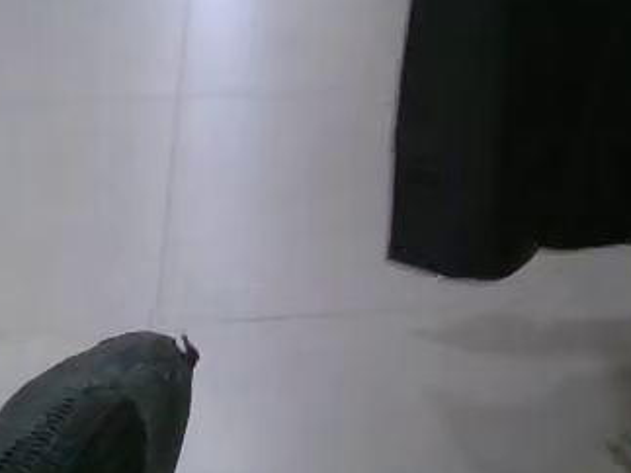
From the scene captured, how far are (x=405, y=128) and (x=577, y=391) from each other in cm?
41.3

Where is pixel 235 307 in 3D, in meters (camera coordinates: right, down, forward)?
(-0.104, 0.094, 1.056)

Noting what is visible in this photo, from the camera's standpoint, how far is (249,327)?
1031 millimetres

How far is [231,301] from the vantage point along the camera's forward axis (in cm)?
106.5

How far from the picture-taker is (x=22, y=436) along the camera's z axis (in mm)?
74

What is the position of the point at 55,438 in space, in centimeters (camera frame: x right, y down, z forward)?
(-2.4, 1.8, 7.4)

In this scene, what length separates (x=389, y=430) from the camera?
0.916 meters

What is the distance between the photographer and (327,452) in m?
0.899

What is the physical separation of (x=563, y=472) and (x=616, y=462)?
2.58 inches

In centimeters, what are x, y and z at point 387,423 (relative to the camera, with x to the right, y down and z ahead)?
(8.6, 21.8, 92.4)

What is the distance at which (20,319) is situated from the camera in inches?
40.96

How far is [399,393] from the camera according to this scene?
3.126 ft

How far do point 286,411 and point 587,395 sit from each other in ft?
1.205

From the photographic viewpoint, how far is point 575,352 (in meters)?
1.000

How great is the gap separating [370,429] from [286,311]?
8.25 inches

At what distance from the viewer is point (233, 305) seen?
1.059m

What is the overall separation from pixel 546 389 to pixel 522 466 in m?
0.112
